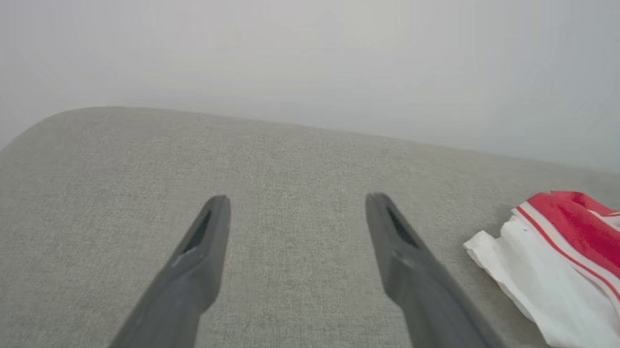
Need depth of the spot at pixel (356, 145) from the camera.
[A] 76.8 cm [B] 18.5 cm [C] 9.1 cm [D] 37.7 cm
D
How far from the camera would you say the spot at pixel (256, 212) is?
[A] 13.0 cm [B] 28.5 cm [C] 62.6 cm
B
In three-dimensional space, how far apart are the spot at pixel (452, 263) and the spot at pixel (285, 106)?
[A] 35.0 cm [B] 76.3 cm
A
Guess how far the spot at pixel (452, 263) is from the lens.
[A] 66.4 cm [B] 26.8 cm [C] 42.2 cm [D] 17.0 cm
B
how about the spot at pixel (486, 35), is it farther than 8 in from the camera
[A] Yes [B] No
A
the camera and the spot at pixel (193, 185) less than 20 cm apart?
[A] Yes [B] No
B
